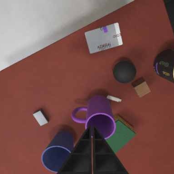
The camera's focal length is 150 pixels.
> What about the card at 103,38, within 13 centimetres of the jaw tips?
no
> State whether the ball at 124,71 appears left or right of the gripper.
right
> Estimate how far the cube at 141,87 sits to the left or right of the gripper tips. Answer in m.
right by 0.126
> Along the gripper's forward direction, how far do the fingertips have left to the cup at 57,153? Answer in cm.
23.7
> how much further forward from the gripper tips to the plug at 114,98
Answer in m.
0.259
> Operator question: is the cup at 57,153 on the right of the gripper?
no
